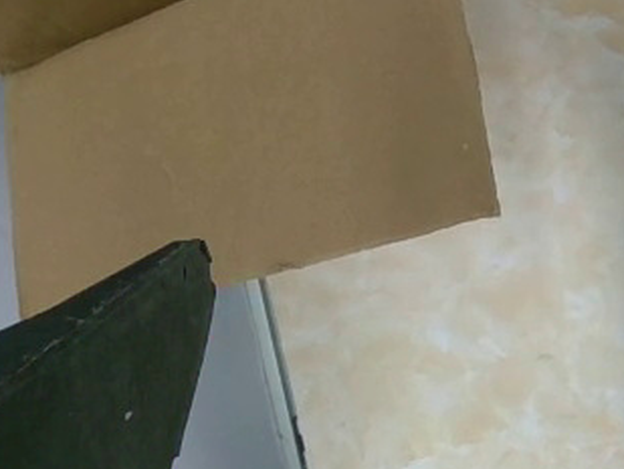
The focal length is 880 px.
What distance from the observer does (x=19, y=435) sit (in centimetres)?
9.5

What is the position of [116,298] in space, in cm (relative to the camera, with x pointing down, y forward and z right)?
(0.8, 12.3, -2.5)

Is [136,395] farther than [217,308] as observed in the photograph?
No

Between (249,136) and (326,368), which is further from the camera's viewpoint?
(326,368)

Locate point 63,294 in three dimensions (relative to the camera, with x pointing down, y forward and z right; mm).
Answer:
(20, 328, -86)

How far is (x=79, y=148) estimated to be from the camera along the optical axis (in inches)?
12.94

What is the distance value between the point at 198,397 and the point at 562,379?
0.204 metres

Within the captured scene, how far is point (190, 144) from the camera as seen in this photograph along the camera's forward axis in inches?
11.78

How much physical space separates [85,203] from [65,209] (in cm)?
1.0

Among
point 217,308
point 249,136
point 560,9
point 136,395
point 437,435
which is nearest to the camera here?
point 136,395

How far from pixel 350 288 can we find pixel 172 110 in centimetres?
17.3

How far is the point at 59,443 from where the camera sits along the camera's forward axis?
104 millimetres

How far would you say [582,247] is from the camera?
376 millimetres

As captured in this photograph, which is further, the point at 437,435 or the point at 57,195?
the point at 437,435

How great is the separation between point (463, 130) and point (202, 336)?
11.2 cm

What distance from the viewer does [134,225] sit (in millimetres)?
312

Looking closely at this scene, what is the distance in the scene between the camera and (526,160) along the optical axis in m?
0.381

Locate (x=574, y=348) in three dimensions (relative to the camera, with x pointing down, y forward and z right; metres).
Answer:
(0.052, 0.388, 0.119)

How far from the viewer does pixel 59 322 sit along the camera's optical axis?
114 millimetres

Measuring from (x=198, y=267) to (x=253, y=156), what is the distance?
13.4cm

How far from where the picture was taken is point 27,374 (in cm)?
9.8

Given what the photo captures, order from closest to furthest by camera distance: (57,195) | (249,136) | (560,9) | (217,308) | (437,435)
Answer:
1. (249,136)
2. (57,195)
3. (560,9)
4. (437,435)
5. (217,308)
